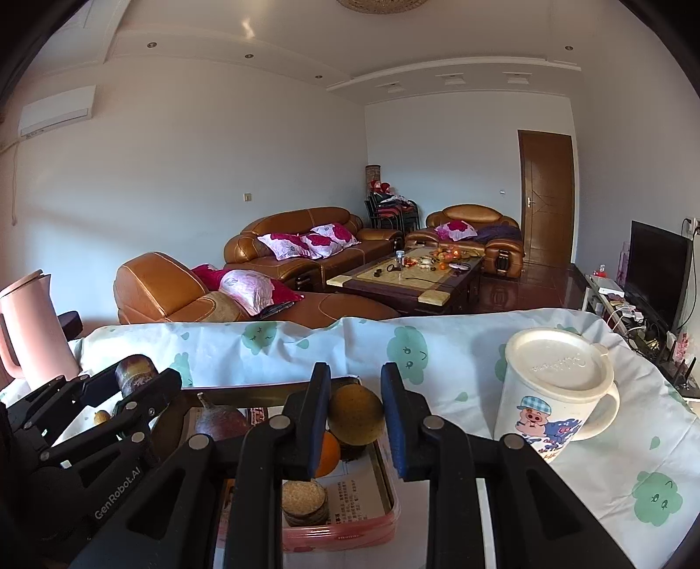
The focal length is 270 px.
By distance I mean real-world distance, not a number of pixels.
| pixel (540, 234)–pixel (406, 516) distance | 4.45m |
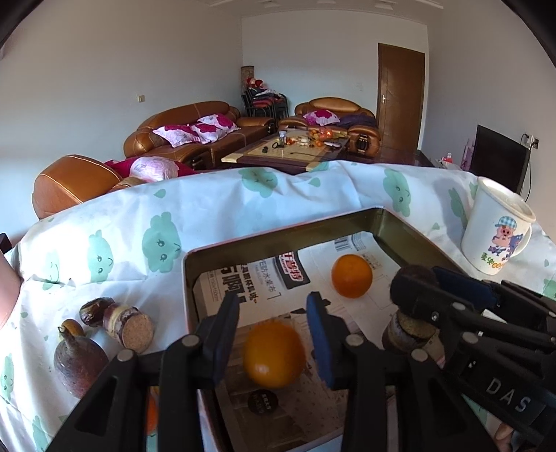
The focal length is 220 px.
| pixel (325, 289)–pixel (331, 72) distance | 4.40m |
